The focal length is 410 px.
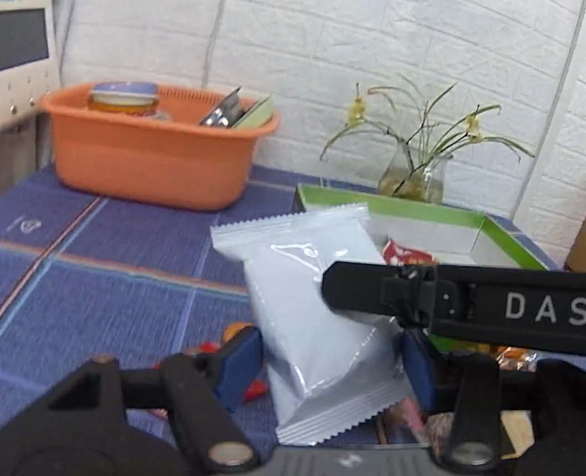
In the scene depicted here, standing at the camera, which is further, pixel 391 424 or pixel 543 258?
pixel 543 258

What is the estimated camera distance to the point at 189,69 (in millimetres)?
663

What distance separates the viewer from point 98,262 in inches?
15.00

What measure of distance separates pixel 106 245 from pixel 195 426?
0.387 meters

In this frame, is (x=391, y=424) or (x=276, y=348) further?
(x=391, y=424)

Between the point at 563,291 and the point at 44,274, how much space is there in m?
0.402

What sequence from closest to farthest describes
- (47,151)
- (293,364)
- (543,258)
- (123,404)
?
(123,404)
(293,364)
(543,258)
(47,151)

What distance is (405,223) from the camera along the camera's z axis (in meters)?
0.524

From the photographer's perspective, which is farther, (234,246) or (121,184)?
(121,184)

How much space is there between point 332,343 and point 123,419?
0.287ft

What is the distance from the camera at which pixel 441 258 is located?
1.776 ft

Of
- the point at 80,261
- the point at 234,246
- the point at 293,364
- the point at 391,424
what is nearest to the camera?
the point at 293,364

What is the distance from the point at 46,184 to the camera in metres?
0.505

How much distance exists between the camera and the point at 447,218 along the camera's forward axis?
530 millimetres

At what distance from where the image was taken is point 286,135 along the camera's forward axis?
71.9cm

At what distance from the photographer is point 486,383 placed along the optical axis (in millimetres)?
81

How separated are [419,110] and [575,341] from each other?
696 millimetres

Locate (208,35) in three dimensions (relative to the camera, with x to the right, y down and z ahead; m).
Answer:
(-0.155, -0.342, 0.636)

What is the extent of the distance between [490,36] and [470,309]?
0.726 m

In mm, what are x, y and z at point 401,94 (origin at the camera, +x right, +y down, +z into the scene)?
(188, -256, 684)

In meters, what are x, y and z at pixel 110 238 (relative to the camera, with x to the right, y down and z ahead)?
(-0.202, 0.001, 0.425)

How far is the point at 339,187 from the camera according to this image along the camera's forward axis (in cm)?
72.8

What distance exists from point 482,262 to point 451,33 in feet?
1.355
